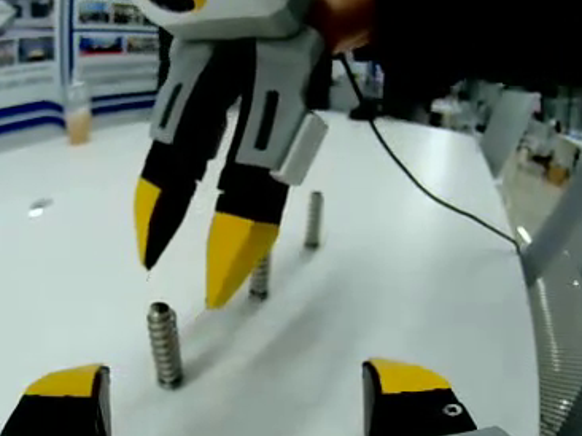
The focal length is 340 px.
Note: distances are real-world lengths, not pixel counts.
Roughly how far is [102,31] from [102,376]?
2.515 m

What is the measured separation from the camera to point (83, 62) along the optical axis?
1782 mm

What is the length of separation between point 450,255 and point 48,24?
2352 millimetres

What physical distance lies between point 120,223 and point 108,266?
98 millimetres

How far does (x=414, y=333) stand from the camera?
236 millimetres

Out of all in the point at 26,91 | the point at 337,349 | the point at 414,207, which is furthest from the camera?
the point at 26,91

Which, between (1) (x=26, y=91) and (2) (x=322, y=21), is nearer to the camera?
(2) (x=322, y=21)

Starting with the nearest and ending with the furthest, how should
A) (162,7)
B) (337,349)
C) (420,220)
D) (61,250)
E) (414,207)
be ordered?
(162,7)
(337,349)
(61,250)
(420,220)
(414,207)

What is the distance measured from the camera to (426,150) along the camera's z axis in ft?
3.033

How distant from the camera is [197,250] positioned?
32.3 centimetres

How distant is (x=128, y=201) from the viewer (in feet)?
1.394

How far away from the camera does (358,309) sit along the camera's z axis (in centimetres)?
26.0

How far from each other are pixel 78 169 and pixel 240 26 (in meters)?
0.576

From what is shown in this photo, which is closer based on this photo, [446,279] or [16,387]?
[16,387]

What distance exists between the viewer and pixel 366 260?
33.3 centimetres

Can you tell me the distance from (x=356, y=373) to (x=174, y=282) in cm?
16.6

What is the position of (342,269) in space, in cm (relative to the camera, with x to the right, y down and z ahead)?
(4.9, 4.8, 31.4)

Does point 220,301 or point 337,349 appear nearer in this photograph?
point 220,301

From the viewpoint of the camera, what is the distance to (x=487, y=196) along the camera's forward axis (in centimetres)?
57.8

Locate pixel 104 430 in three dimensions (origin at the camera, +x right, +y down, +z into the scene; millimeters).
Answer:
(-51, 64, 74)

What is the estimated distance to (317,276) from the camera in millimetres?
301

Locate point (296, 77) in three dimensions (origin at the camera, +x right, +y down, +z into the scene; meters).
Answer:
(0.004, -0.058, 0.132)

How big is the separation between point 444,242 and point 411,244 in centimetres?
5.0
